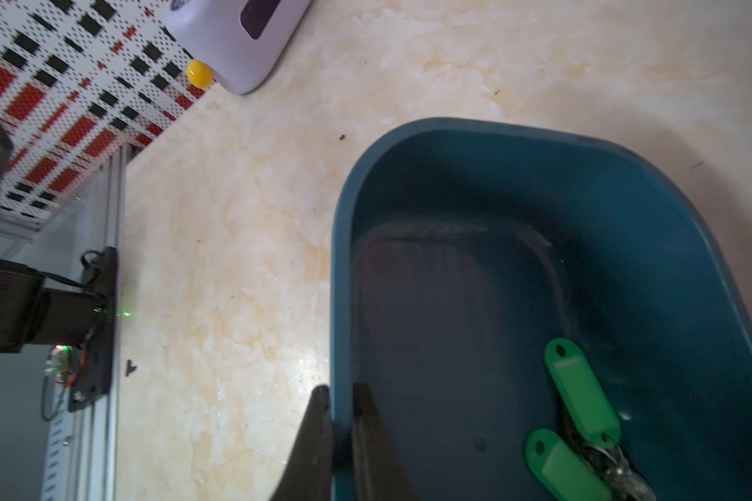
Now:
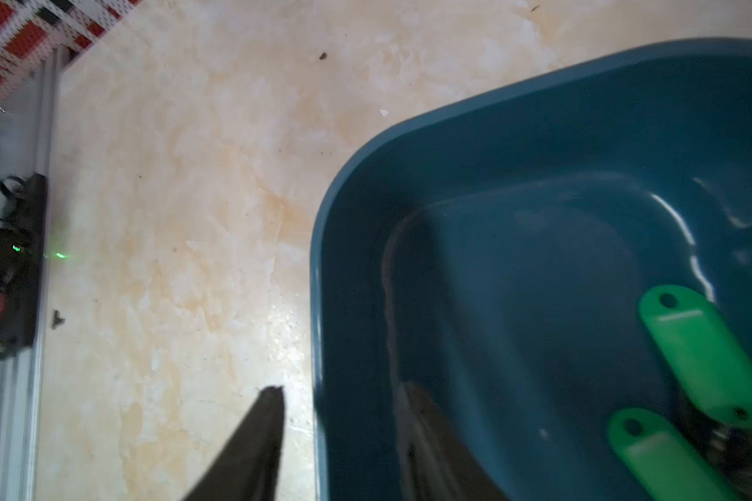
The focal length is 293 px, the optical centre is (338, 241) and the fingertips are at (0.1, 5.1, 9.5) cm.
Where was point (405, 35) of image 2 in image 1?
[403, 118]
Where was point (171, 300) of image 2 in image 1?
[231, 339]
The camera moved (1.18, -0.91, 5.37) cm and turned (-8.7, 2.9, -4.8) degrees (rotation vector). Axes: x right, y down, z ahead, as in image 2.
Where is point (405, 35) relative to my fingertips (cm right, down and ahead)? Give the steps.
Match in image 1: (403, 118)
Lens distortion: small, but non-square pixels can throw off triangulation
Depth ≈ 20.6 cm
Right of the camera ≈ 4.7 cm
Down from the camera ≈ -13.6 cm
Offset = (right, down, depth) − fingertips = (4.7, -13.6, 20.6) − (0.1, 5.1, 9.5) = (4.6, -18.7, 11.1) cm
Between the fingers? no
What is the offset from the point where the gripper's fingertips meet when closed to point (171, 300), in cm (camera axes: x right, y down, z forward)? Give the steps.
Match in image 1: (231, 339)
Lens distortion: small
Corrected for the turn = (231, 339) rotated by (8.7, -2.9, 4.8) degrees = (212, 283)
Parallax in x = 212 − 171 = 41 px
Pixels from centre = 212 − 338 = -126 px
Depth = (focal length × move right − pixels from centre × move ahead) / parallax = (293 × 1.18 − (-126) × 5.37) / 41 = (345.74 − (-676.62)) / 41 = 1022.36 / 41 = 24.9 cm
Right of the camera ≈ -14.3 cm
Down from the camera ≈ 4.7 cm
Offset = (right, down, depth) − fingertips = (-14.3, 4.7, 24.9) − (0.1, 5.1, 9.5) = (-14.4, -0.4, 15.4) cm
Between the fingers? no
